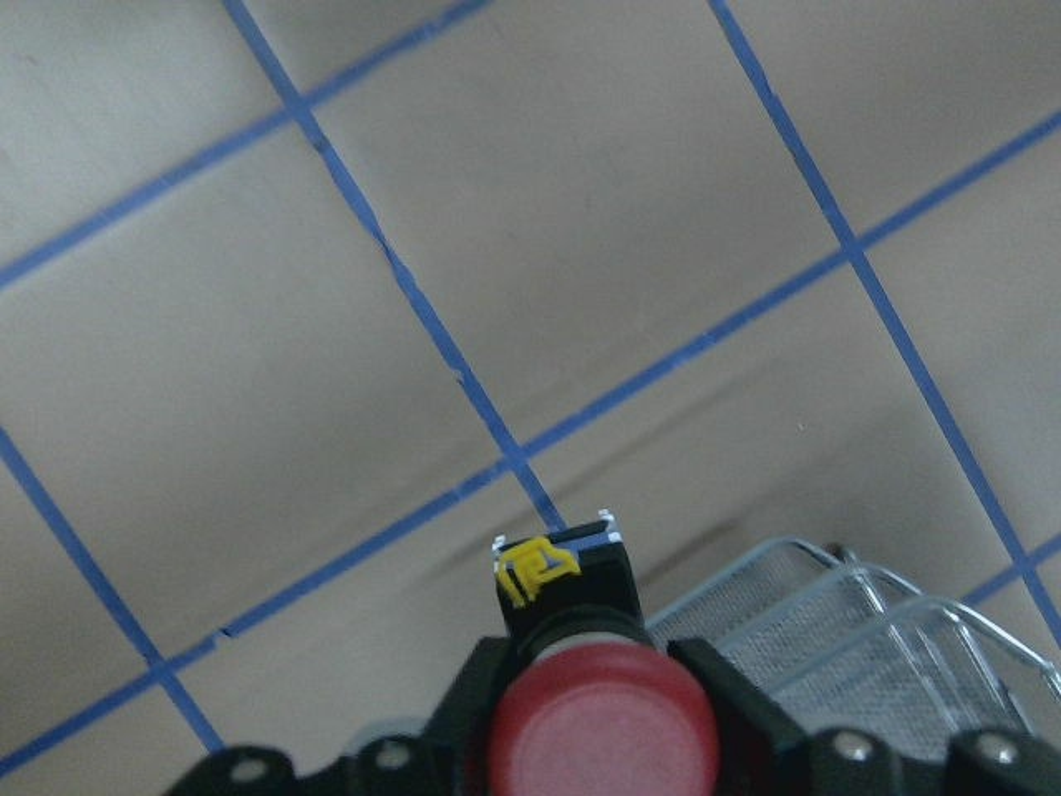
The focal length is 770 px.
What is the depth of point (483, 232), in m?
0.45
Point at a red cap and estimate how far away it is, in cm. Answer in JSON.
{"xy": [609, 720], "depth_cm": 12.4}
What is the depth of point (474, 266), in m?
0.45
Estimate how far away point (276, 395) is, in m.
0.44
